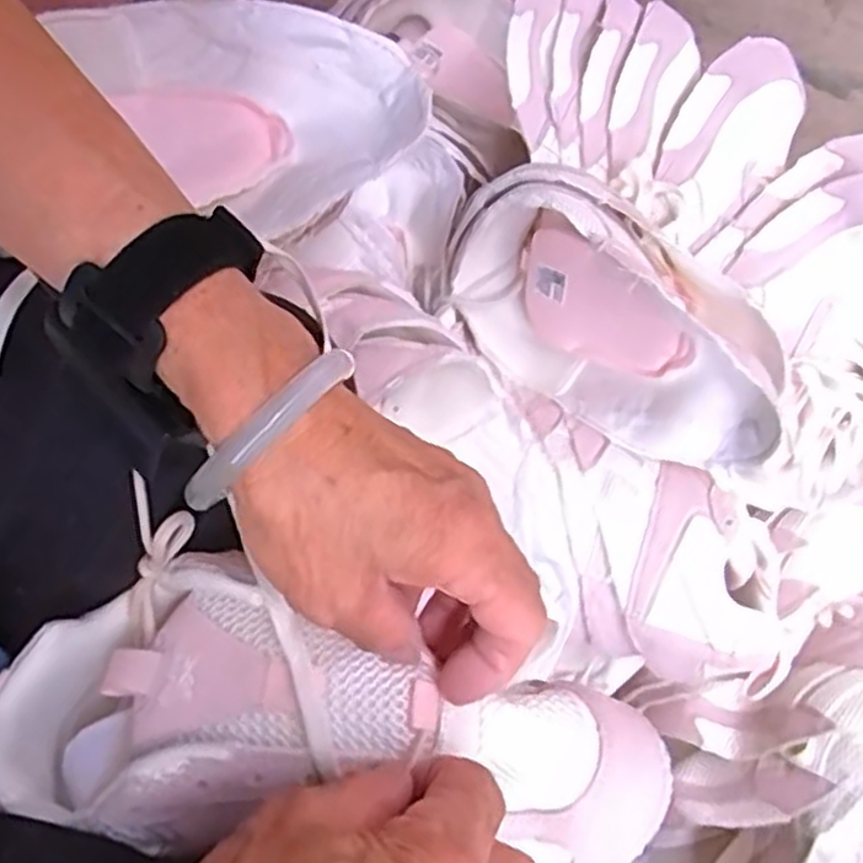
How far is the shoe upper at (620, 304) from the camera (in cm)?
51.7
